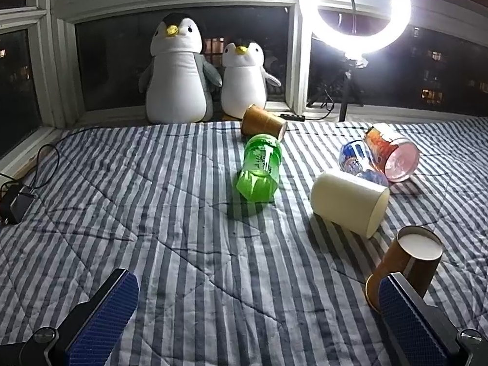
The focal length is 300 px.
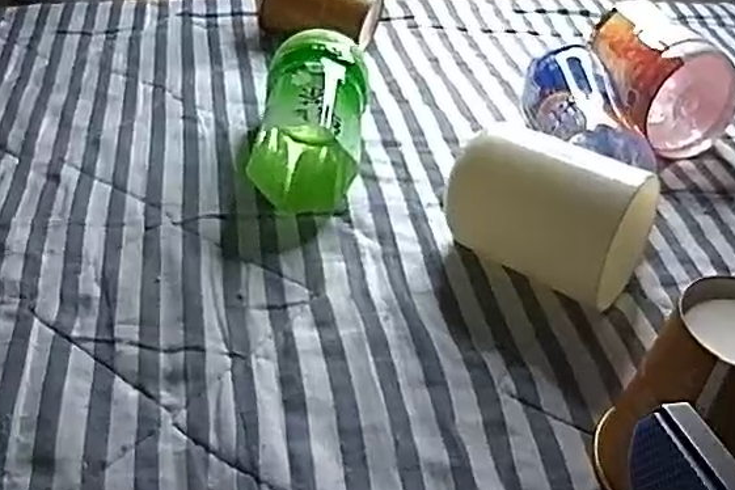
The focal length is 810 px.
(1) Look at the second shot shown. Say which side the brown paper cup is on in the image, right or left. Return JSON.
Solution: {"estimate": "right"}
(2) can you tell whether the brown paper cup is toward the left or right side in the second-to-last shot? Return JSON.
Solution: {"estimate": "right"}
